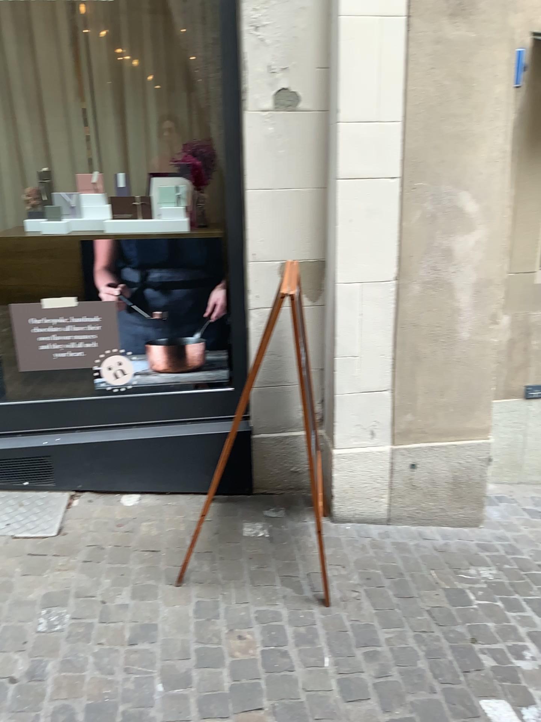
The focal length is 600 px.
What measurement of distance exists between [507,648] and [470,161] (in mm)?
1802

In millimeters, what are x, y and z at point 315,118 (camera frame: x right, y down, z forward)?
(185, -939, 2402)

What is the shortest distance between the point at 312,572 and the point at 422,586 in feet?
1.43

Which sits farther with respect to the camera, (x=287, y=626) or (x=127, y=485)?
(x=127, y=485)

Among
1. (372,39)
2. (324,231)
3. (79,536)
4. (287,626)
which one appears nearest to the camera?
(287,626)

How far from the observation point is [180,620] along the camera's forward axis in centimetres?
203

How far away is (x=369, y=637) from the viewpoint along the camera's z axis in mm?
2055

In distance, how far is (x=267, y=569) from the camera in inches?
91.3

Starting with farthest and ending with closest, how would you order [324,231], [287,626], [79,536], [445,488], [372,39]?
[445,488], [324,231], [79,536], [372,39], [287,626]

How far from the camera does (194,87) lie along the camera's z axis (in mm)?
2949

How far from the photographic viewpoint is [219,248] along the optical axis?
8.48 ft

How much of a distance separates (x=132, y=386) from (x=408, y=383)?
123 centimetres

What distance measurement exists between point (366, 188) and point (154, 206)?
1096mm

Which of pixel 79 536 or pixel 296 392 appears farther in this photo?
pixel 296 392

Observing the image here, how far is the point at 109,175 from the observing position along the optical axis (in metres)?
2.99

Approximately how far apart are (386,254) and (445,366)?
0.57 m

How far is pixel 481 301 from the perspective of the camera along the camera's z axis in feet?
8.29

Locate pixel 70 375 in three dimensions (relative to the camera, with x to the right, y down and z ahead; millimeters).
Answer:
(-909, 101, 2740)

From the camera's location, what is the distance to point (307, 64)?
91.8 inches

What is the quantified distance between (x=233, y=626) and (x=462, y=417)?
1.32 meters

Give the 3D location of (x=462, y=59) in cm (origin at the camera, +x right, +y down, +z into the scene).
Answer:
(72, -110, 225)

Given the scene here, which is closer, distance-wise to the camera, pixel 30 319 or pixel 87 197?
pixel 30 319

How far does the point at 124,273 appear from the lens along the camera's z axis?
2.56m
